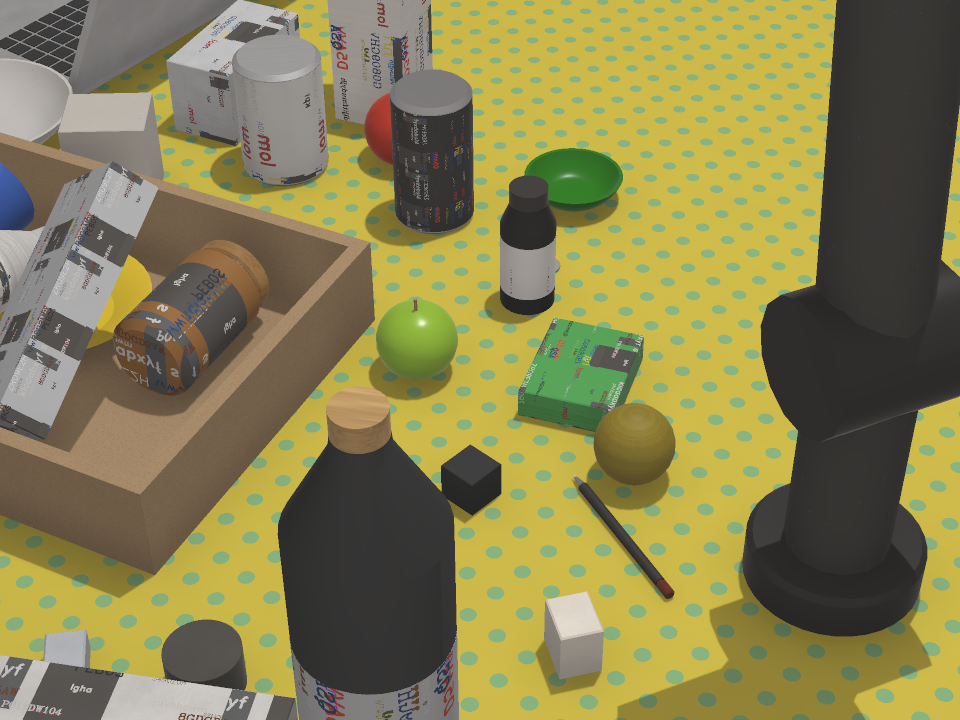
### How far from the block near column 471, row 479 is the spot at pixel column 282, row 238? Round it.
1 ft

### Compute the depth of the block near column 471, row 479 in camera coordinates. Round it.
4 ft

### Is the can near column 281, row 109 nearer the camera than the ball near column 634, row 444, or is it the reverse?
the ball

